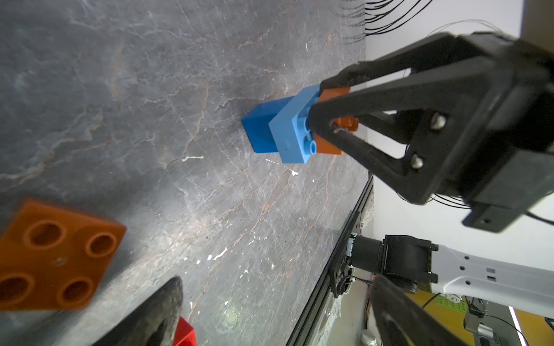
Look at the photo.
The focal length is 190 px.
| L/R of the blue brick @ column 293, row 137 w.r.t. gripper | Right. |
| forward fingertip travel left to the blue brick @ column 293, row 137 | 6.2 cm. |
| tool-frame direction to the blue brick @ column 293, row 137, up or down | Up. |
